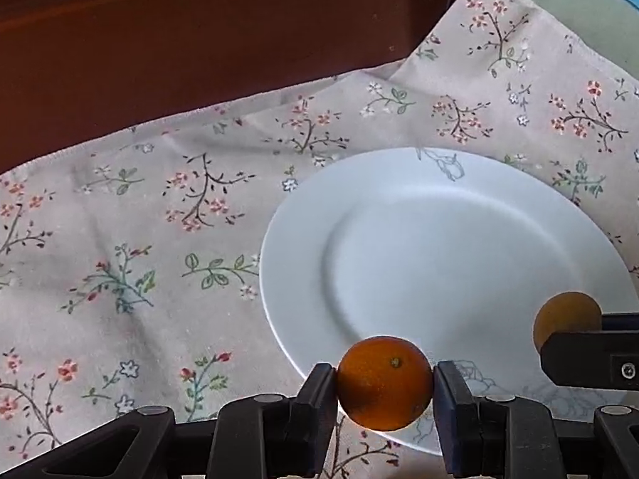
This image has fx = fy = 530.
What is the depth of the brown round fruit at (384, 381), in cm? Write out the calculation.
Actual size ≈ 2.7 cm
Opposite edges: (384, 337), (384, 430)
Size in pixels = 430 − 337 = 93 px
Depth = focal length × actual size / size in pixels = 530 × 2.7 / 93 = 15.4 cm
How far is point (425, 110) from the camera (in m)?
0.383
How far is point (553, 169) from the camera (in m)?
0.362
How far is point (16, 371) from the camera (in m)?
0.199
